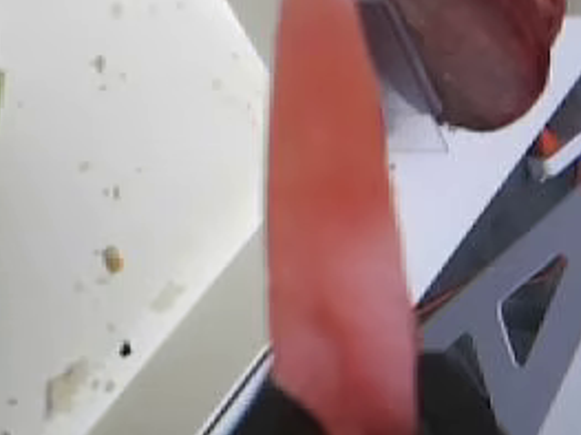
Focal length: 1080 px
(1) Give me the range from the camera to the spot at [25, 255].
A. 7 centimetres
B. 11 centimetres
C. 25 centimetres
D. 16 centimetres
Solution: C
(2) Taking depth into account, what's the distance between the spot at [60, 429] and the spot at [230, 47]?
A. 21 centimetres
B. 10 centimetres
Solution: B
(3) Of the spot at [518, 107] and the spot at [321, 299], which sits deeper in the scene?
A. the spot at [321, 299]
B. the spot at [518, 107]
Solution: B
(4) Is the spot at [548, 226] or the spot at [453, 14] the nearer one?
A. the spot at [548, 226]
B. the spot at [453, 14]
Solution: B
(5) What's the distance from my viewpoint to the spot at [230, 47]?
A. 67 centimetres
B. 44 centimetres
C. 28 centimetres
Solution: C
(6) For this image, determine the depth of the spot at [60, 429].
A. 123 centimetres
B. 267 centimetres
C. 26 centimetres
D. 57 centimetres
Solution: C
